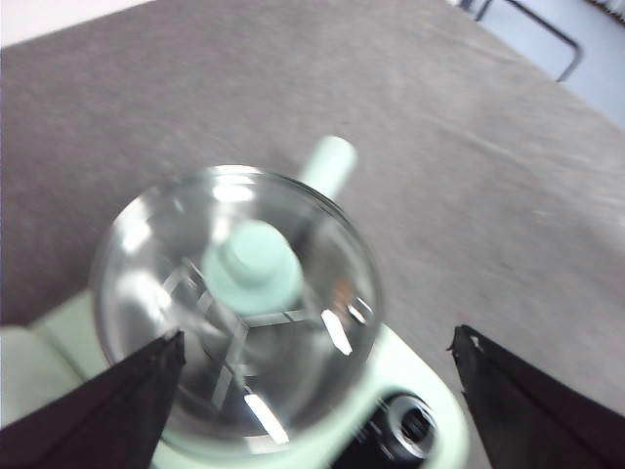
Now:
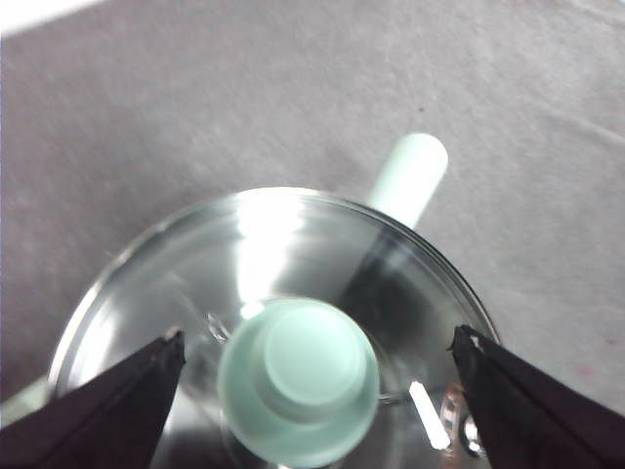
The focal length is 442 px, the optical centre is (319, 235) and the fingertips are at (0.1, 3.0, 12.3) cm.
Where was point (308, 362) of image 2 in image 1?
[259, 251]
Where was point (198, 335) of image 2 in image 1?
[180, 274]
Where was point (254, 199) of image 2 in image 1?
[220, 175]
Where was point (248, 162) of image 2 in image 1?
[205, 160]
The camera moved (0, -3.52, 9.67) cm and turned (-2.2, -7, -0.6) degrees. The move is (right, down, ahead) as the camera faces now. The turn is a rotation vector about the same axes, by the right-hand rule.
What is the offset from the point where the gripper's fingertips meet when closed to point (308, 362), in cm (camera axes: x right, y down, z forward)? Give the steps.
Same point in image 1: (259, 251)
Lens distortion: small
Corrected for the turn = (259, 251) rotated by (2.2, 7, 0.6) degrees = (313, 234)
Parallax in y = 234 - 362 = -128 px
Pixels from centre = 234 - 235 = -1 px
Depth = (focal length * move down - pixels from centre * move ahead) / parallax = (442 * (-3.52) - (-1) * 9.67) / (-128) = (-1555.84 - (-9.67)) / (-128) = -1546.17 / (-128) = 12.1 cm
Right of the camera = (x - centre x) * depth / focal length = (308 - 319) * 12.1 / 442 = -0.3 cm
Down from the camera = (y - centre y) * depth / focal length = (362 - 235) * 12.1 / 442 = 3.5 cm
From the fingertips = (right, down, depth) - fingertips = (-0.3, 3.5, 12.1) - (0.1, 3.0, 12.3) = (-0.4, 0.5, -0.2) cm
Is that point where the fingertips would close? yes
